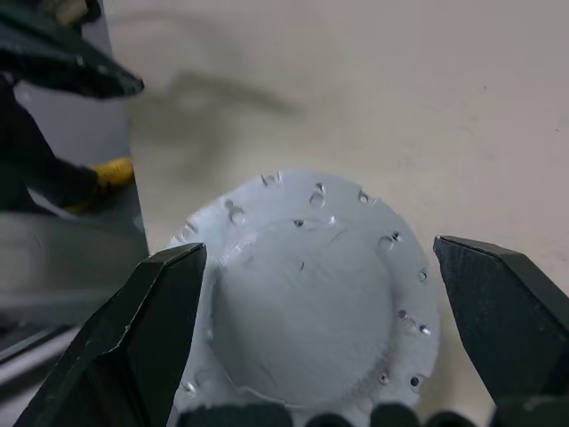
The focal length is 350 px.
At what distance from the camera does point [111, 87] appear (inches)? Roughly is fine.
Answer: 5
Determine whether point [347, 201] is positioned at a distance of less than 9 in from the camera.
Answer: yes
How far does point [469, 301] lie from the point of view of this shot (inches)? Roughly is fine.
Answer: 3
